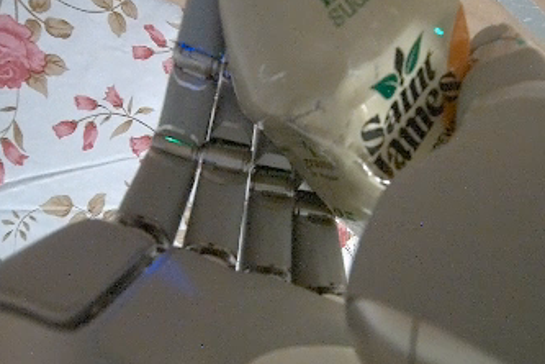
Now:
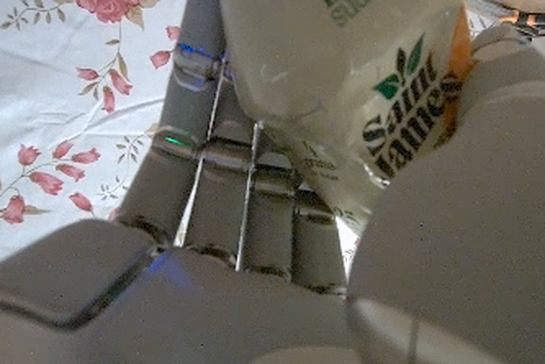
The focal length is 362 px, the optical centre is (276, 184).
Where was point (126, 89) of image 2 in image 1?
[20, 159]
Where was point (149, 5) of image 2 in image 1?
[56, 73]
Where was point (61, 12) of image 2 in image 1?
out of view
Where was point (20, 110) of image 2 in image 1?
out of view
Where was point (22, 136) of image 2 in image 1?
out of view
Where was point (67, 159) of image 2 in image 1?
out of view
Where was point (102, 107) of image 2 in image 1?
out of view
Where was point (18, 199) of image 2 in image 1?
out of view
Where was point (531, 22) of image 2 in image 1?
hidden
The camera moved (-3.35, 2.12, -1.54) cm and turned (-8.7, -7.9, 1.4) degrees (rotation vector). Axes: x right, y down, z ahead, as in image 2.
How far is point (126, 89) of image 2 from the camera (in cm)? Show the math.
Same point in image 1: (20, 159)
Lens distortion: small, but non-square pixels can throw off triangulation
Depth ≈ 36.2 cm
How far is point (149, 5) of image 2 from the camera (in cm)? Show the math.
Same point in image 1: (56, 73)
Lens distortion: small, but non-square pixels can throw off triangulation
Depth ≈ 35.0 cm
